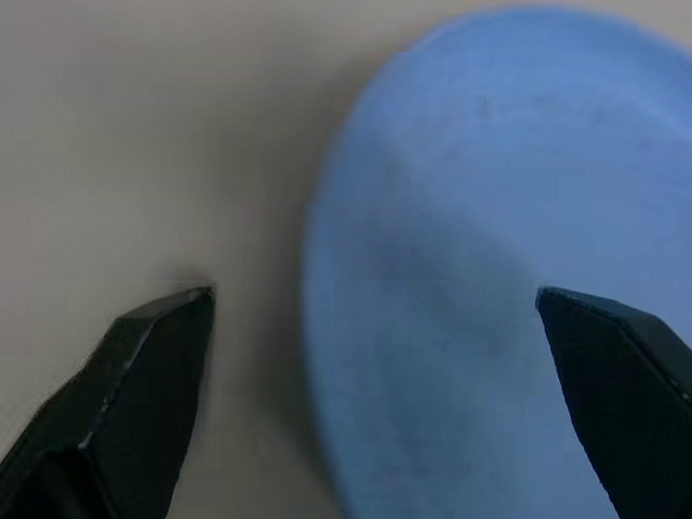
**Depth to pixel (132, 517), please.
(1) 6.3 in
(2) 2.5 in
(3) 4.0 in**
(2)

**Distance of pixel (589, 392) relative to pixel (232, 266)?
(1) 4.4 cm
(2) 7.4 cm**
(2)

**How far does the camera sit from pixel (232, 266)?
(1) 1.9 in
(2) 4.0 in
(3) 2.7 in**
(2)

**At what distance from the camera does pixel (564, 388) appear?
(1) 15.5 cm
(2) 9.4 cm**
(2)

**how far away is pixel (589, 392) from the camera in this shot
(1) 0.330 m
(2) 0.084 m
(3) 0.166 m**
(2)

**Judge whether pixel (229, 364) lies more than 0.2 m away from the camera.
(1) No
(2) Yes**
(1)

